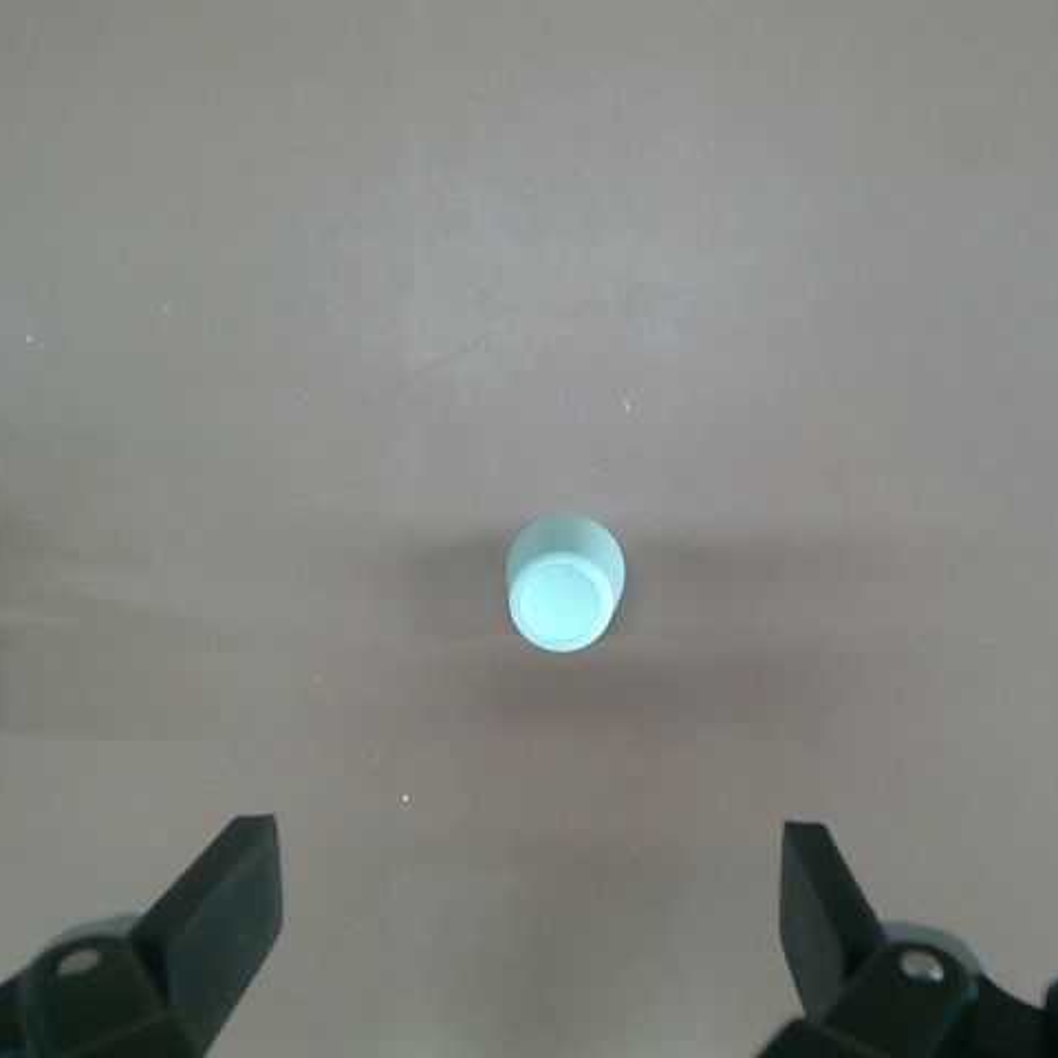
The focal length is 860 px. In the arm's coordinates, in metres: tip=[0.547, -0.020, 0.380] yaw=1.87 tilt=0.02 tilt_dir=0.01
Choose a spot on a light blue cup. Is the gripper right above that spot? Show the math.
Light blue cup: pixel (563, 560)
Where the gripper would land: (573, 571)
Gap right in the image ~ -0.004 m
Gap up in the image ~ 0.007 m
Image right, in the arm's axes = (cos(yaw), sin(yaw)) = (cos(1.87), sin(1.87)) = (-0.295, 0.956)
Image up, in the arm's axes = (-sin(yaw), cos(yaw)) = (-0.956, -0.295)
Move = gap right * image right + gap up * image up = -0.004 * (-0.295, 0.956) + 0.007 * (-0.956, -0.295) = (-0.006, -0.006) m
New position = tip + move = (0.547, -0.020) + (-0.006, -0.006) = (0.541, -0.026) m
Distance to move = sqrt((-0.006)**2 + (-0.006)**2) = 0.008 m
Lined up (within 0.02 m)? 0.008 < 0.02, so yes
